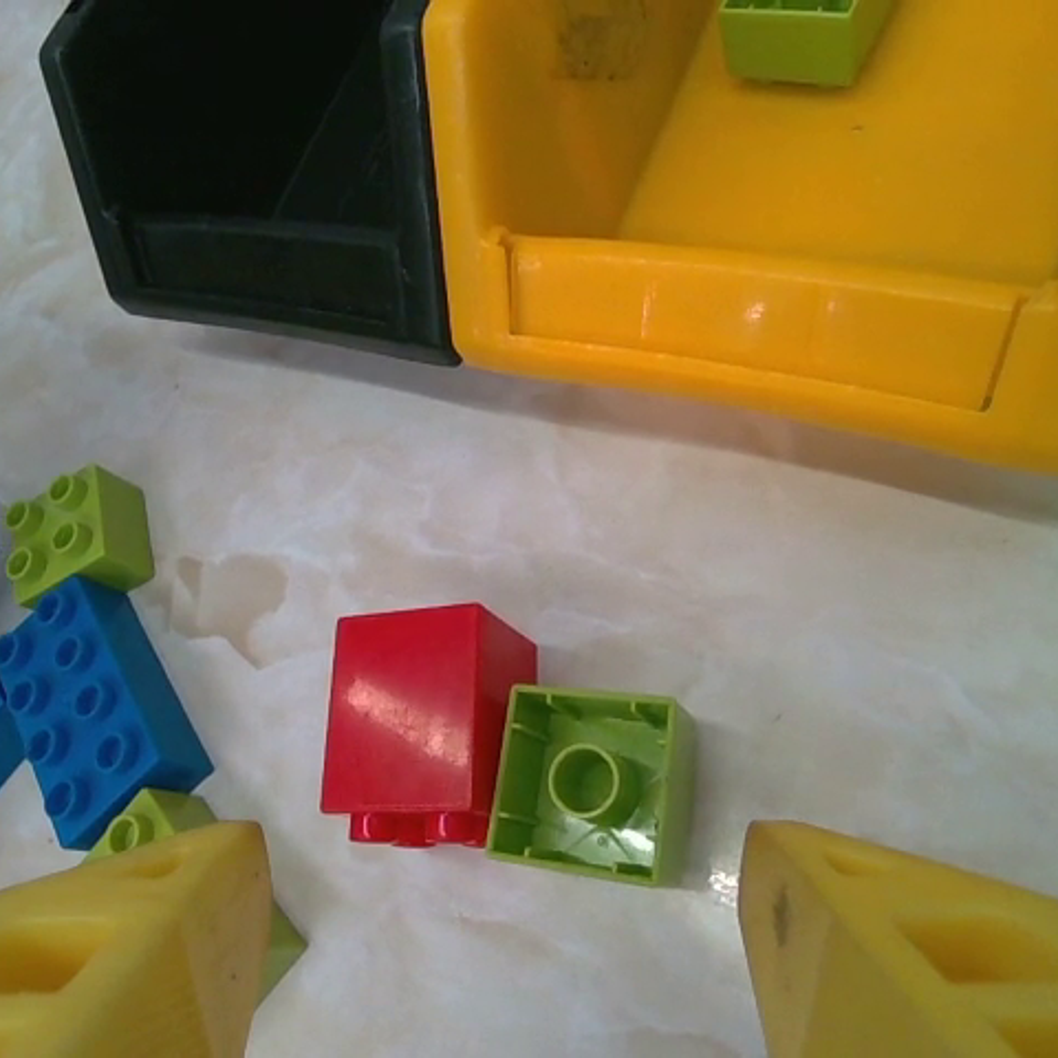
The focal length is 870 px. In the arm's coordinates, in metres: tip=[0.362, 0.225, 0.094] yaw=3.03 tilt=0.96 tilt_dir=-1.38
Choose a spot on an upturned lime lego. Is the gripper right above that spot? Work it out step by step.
Upturned lime lego: pixel (589, 783)
Spot straight below the gripper: (653, 896)
Error right in the picture ~ -0.010 m
Error up in the picture ~ 0.020 m
Picture right, in the arm's axes = (cos(yaw), sin(yaw)) = (cos(3.03), sin(3.03)) = (-0.994, 0.111)
Picture up, in the arm's axes = (-sin(yaw), cos(yaw)) = (-0.111, -0.994)
Move = error right * picture right + error up * picture up = -0.010 * (-0.994, 0.111) + 0.020 * (-0.111, -0.994) = (0.008, -0.021) m
Target = tip + move = (0.362, 0.225) + (0.008, -0.021) = (0.370, 0.204) m
Length of the move = sqrt(0.008**2 + (-0.021)**2) = 0.022 m
Lined up (within 0.02 m)? 0.022 >= 0.02, so no
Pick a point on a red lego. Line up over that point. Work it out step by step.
Red lego: pixel (424, 717)
Spot straight below the gripper: (653, 896)
Error right in the picture ~ -0.037 m
Error up in the picture ~ 0.031 m
Picture right, in the arm's axes = (cos(yaw), sin(yaw)) = (cos(3.03), sin(3.03)) = (-0.994, 0.111)
Picture up, in the arm's axes = (-sin(yaw), cos(yaw)) = (-0.111, -0.994)
Move = error right * picture right + error up * picture up = -0.037 * (-0.994, 0.111) + 0.031 * (-0.111, -0.994) = (0.033, -0.035) m
Target = tip + move = (0.362, 0.225) + (0.033, -0.035) = (0.395, 0.190) m
Length of the move = sqrt(0.033**2 + (-0.035)**2) = 0.048 m
Lined up to begin with (within 0.02 m)? 0.048 >= 0.02, so no
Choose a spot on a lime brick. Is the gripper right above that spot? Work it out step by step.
Lime brick: pixel (799, 34)
Spot straight below the gripper: (653, 896)
Error right in the picture ~ 0.052 m
Error up in the picture ~ 0.182 m
Picture right, in the arm's axes = (cos(yaw), sin(yaw)) = (cos(3.03), sin(3.03)) = (-0.994, 0.111)
Picture up, in the arm's axes = (-sin(yaw), cos(yaw)) = (-0.111, -0.994)
Move = error right * picture right + error up * picture up = 0.052 * (-0.994, 0.111) + 0.182 * (-0.111, -0.994) = (-0.072, -0.175) m
Target = tip + move = (0.362, 0.225) + (-0.072, -0.175) = (0.290, 0.050) m
Length of the move = sqrt((-0.072)**2 + (-0.175)**2) = 0.189 m
Lined up (within 0.02 m)? 0.189 >= 0.02, so no
